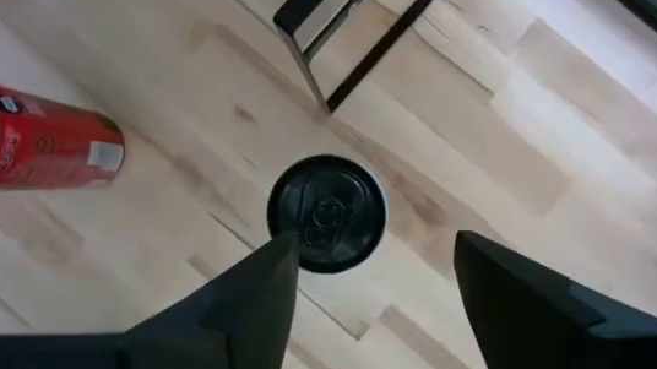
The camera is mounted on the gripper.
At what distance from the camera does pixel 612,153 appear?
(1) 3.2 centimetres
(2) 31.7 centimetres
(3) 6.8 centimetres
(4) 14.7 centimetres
(2) 31.7 centimetres
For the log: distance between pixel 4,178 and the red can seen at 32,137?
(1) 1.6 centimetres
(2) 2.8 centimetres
(2) 2.8 centimetres
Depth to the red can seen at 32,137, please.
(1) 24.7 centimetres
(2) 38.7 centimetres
(1) 24.7 centimetres
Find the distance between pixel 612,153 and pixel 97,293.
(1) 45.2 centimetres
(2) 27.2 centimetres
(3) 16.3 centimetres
(1) 45.2 centimetres
